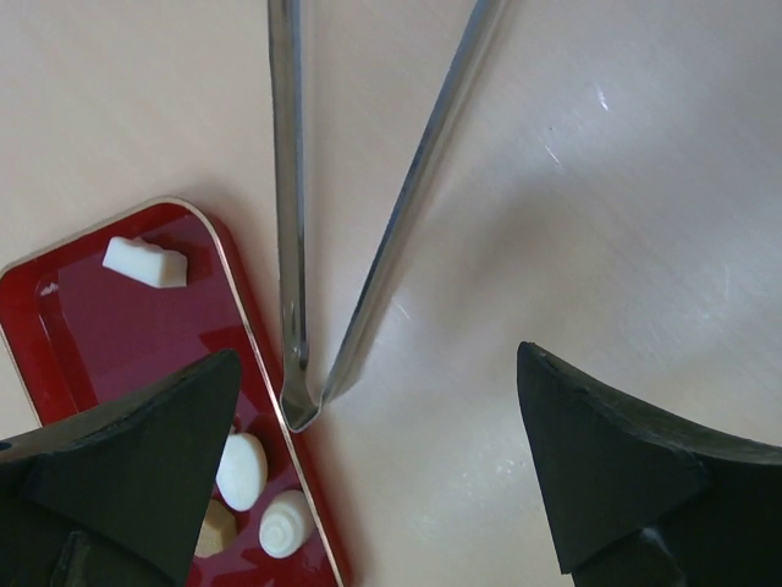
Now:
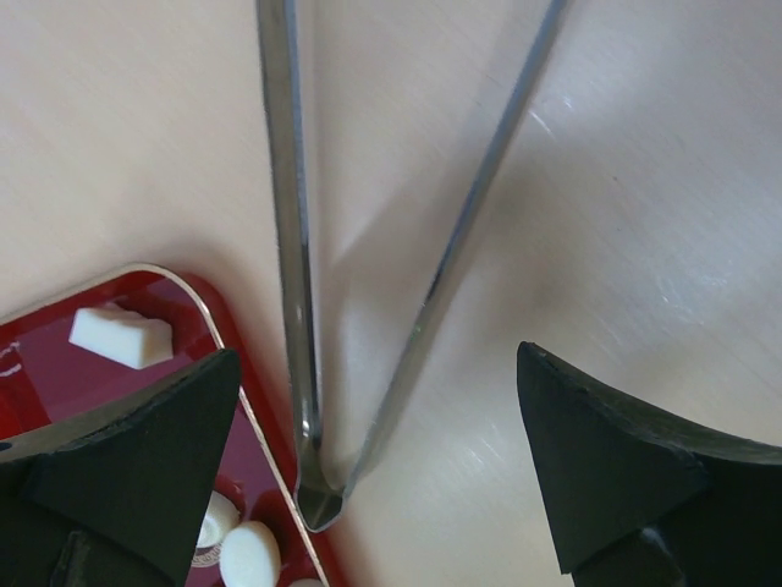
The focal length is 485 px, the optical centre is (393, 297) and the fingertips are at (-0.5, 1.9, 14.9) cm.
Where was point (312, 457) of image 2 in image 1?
[298, 375]
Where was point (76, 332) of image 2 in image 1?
[108, 256]
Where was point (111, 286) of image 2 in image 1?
[142, 217]
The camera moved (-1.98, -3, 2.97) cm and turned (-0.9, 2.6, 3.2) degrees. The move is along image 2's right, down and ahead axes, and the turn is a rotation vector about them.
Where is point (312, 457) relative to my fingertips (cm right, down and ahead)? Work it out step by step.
In image 1: (298, 375)
Lens distortion: small
Without the rotation = (298, 375) rotated by (0.9, -2.6, -3.2) degrees = (280, 374)
Parallax in y = 374 - 457 = -83 px
Pixels from centre = 374 - 297 = 77 px
Depth = (focal length × move down - pixels from centre × move ahead) / parallax = (485 × (-3) - 77 × 2.97) / (-83) = (-1455 - 228.69) / (-83) = -1683.69 / (-83) = 20.3 cm
Right of the camera = (x - centre x) × depth / focal length = (312 - 393) × 20.3 / 485 = -3.4 cm
Down from the camera = (y - centre y) × depth / focal length = (457 - 297) × 20.3 / 485 = 6.7 cm
From the fingertips = (right, down, depth) - fingertips = (-3.4, 6.7, 20.3) - (-0.5, 1.9, 14.9) = (-2.9, 4.8, 5.4) cm
Between the fingers? no
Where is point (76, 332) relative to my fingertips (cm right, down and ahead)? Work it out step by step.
In image 1: (108, 256)
Lens distortion: small
Without the rotation = (108, 256) rotated by (0.9, -2.6, -3.2) degrees = (75, 264)
Parallax in y = 264 - 332 = -68 px
Pixels from centre = 264 - 297 = -33 px
Depth = (focal length × move down - pixels from centre × move ahead) / parallax = (485 × (-3) - (-33) × 2.97) / (-68) = (-1455 - (-98.01)) / (-68) = -1356.99 / (-68) = 20.0 cm
Right of the camera ≈ -13.3 cm
Down from the camera ≈ 1.5 cm
From the fingertips = (right, down, depth) - fingertips = (-13.3, 1.5, 20.0) - (-0.5, 1.9, 14.9) = (-12.8, -0.4, 5.1) cm
Between the fingers? no
